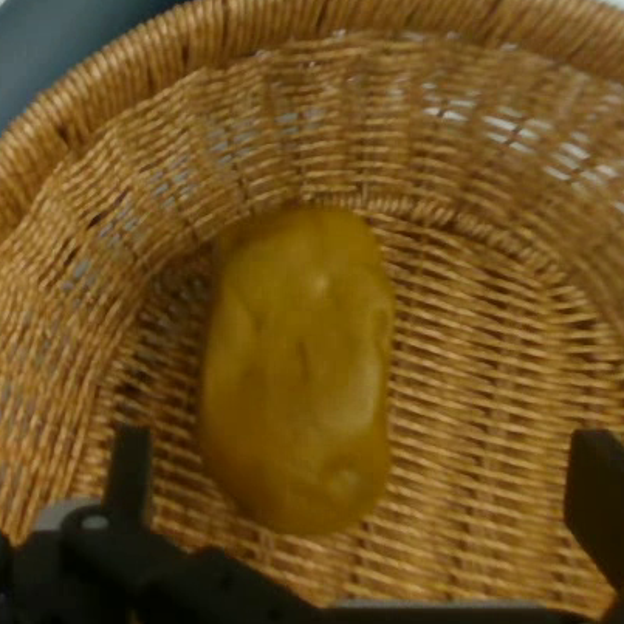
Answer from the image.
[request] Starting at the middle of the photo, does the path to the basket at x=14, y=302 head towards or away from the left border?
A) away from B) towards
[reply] B) towards
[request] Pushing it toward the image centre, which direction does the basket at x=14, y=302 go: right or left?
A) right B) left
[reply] A) right
